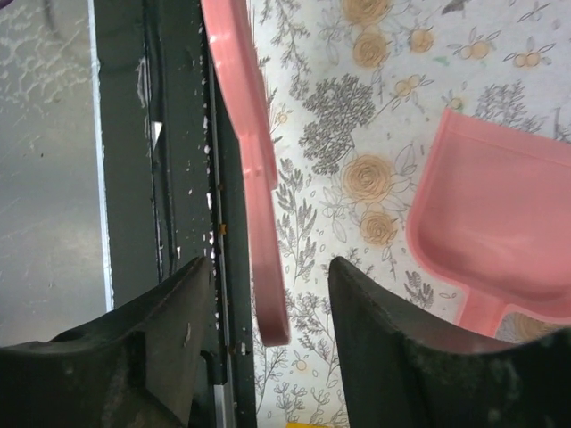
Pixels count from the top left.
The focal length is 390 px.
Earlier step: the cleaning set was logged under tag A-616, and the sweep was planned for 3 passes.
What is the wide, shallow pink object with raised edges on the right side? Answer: It is a dustpan.
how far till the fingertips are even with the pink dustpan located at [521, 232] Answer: 94 mm
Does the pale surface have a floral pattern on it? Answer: Yes, it is printed with flowers and leaves.
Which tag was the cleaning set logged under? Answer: The cleaning set was logged under tag A-616.
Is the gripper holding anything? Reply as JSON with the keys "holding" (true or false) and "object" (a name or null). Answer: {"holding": false, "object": null}
